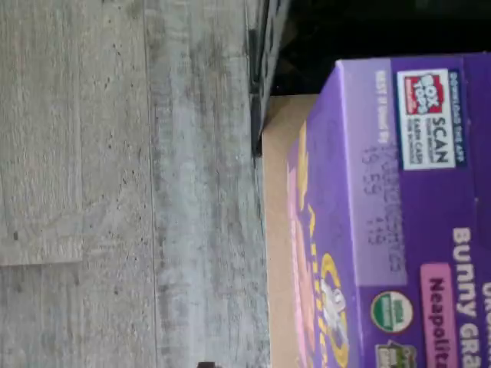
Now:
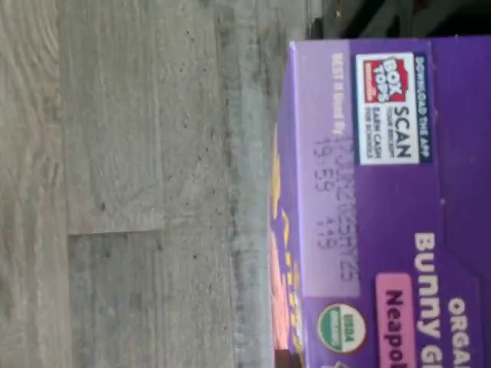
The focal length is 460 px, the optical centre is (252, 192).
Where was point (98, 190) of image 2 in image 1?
[11, 217]
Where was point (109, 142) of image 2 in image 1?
[24, 164]
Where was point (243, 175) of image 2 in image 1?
[173, 201]
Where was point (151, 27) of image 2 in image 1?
[74, 40]
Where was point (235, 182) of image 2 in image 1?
[164, 208]
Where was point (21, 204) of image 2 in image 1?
out of view
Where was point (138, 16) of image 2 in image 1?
[61, 29]
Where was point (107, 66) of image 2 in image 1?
[25, 82]
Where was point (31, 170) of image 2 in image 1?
out of view
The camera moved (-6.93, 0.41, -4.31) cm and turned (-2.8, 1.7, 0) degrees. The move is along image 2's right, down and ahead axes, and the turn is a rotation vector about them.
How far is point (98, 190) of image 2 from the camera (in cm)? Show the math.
Match in image 1: (11, 217)
Lens distortion: small
Corrected for the turn = (11, 217) rotated by (2.8, -1.7, 0) degrees = (-6, 195)
Shift in x = -6 − 98 = -104 px
Pixels from centre = -6 − 252 = -258 px
Depth = (focal length × move right − pixels from centre × move ahead) ÷ shift = (460 × (-6.93) − (-258) × (-4.31)) ÷ (-104) = (-3187.8 − 1111.98) ÷ (-104) = -4299.78 ÷ (-104) = 41.3 cm
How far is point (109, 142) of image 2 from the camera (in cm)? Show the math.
Match in image 1: (24, 164)
Lens distortion: small
Corrected for the turn = (24, 164) rotated by (2.8, -1.7, 0) degrees = (6, 141)
Shift in x = 6 − 109 = -103 px
Pixels from centre = 6 − 252 = -246 px
Depth = (focal length × move right − pixels from centre × move ahead) ÷ shift = (460 × (-6.93) − (-246) × (-4.31)) ÷ (-103) = (-3187.8 − 1060.26) ÷ (-103) = -4248.06 ÷ (-103) = 41.2 cm
